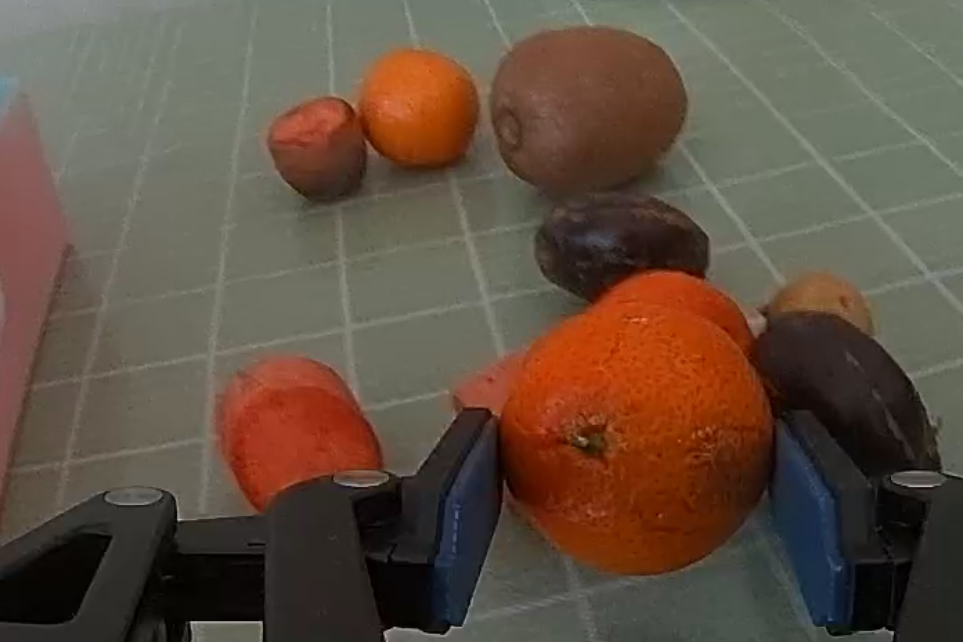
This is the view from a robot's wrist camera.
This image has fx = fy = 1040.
Fingers open to 80mm. Is the reddish-brown fruit at <317, 144> too wide for them? Return a boolean.
=> False
Going by the image alone, is the kiwi on the right or the left of the reddish-brown fruit at <317, 144>?
=> Right
